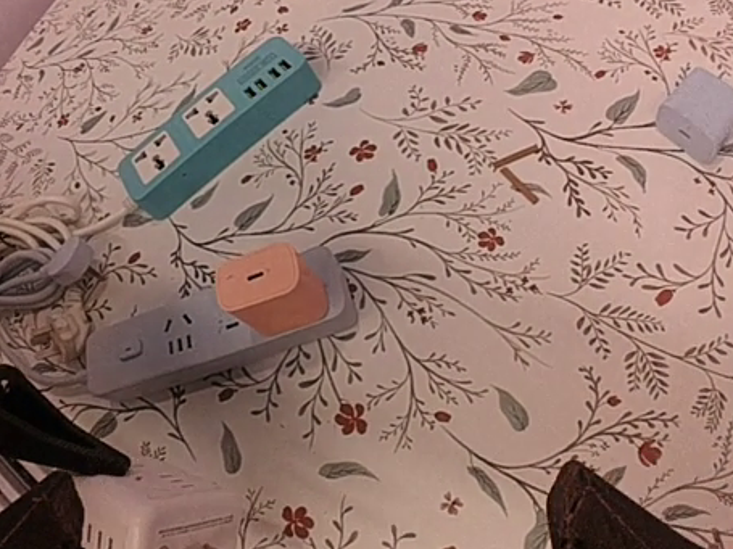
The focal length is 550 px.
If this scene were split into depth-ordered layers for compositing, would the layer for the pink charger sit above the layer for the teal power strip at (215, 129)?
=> yes
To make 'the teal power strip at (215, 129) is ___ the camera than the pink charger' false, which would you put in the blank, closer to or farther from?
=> closer to
